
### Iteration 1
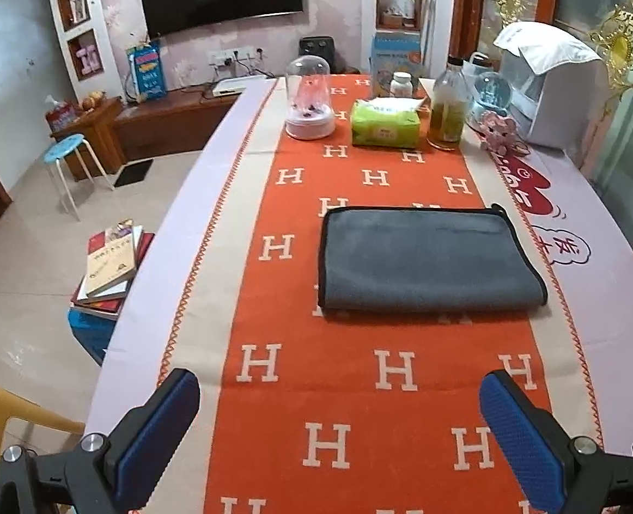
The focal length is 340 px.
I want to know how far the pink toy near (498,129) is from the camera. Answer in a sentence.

I'd estimate 603 mm.

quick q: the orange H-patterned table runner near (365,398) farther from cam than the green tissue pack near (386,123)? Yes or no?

no

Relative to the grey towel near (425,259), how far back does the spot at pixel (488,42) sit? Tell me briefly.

Something like 836 mm.


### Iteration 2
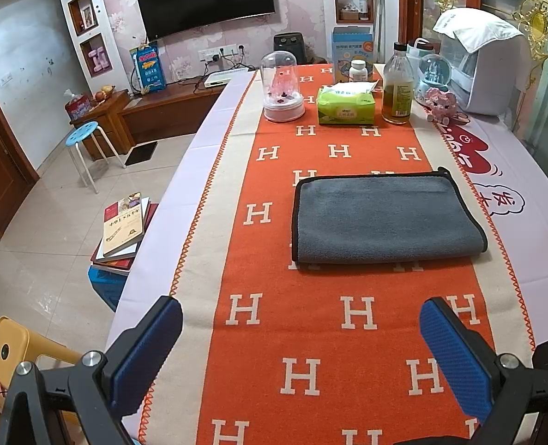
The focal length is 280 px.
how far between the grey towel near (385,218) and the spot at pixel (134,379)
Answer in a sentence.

That's roughly 417 mm.

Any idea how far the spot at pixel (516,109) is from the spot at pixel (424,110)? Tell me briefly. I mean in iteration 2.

About 311 mm apart.

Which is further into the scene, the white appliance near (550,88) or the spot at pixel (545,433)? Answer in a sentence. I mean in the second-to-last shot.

The white appliance near (550,88) sits farther back.

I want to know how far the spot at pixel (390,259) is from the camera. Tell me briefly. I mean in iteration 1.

Depth: 432 mm.

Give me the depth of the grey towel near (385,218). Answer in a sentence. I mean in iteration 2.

It's about 422 mm away.

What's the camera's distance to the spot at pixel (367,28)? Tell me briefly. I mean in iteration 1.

Depth: 1776 mm.

